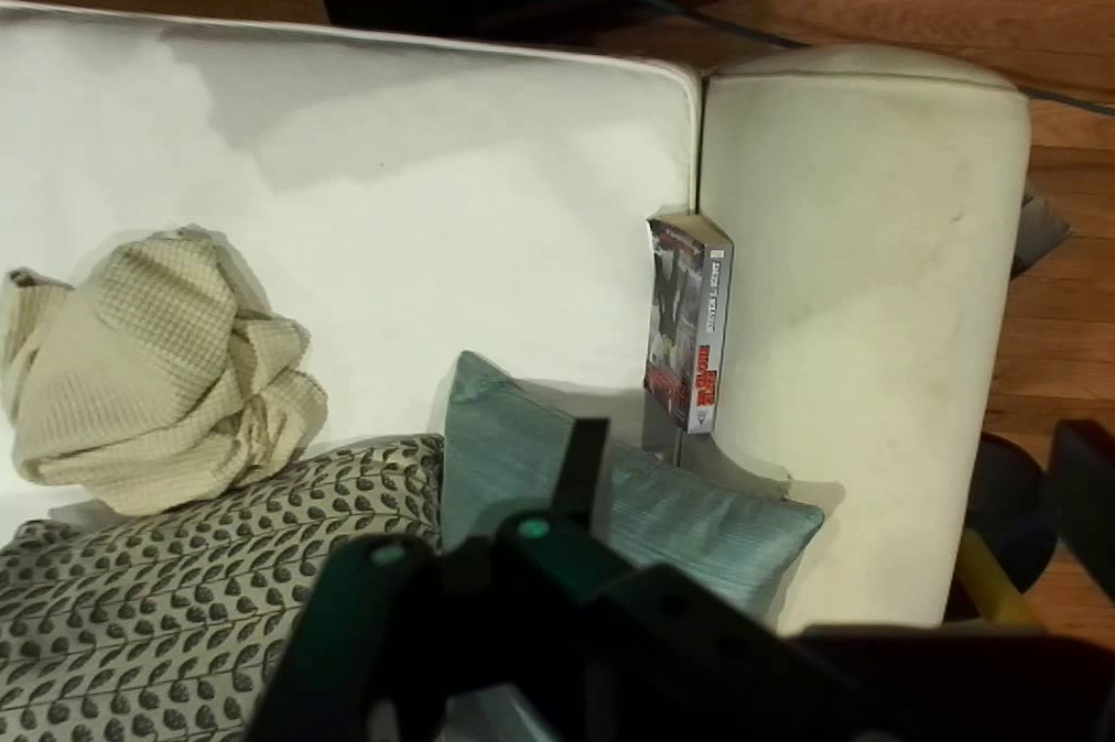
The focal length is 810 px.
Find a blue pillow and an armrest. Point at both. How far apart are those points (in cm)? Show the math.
Blue pillow: at (677, 508), depth ~ 62.5 cm
Armrest: at (864, 298), depth ~ 58.5 cm
Difference across the image ~ 20.8 cm
Depth difference = 62.5 - 58.5 = 4.0 cm
Distance = sqrt(difference across the image**2 + depth difference**2) = sqrt(20.8**2 + 4.0**2) = 21.2 cm
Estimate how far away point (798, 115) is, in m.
0.59
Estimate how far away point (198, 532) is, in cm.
72.8
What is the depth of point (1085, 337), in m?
1.27
